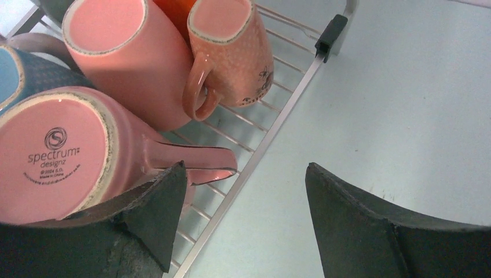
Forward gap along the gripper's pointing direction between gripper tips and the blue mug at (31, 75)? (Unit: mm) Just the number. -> 49
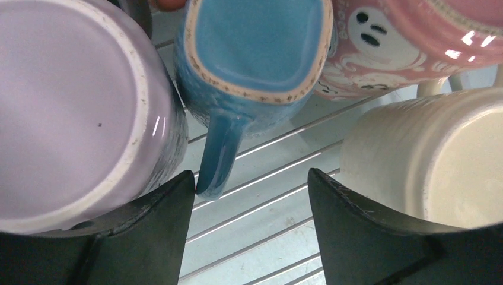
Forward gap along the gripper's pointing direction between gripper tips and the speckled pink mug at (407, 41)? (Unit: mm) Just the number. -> 6
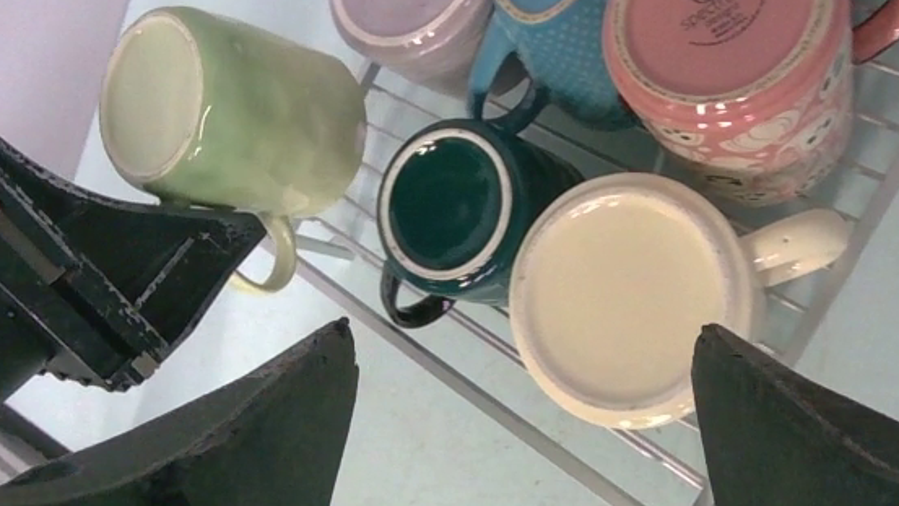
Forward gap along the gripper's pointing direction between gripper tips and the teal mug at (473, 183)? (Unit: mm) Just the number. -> 142
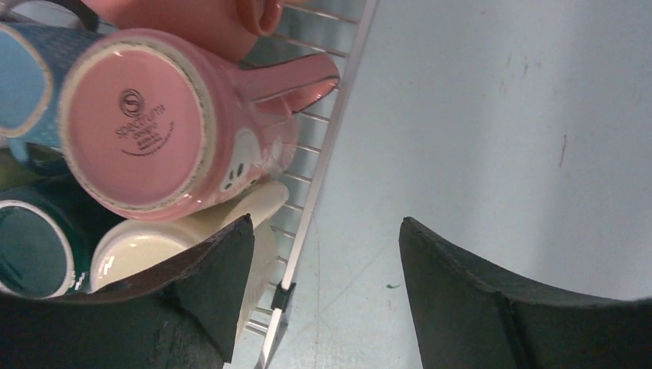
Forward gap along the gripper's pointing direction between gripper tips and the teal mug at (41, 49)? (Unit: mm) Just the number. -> 71
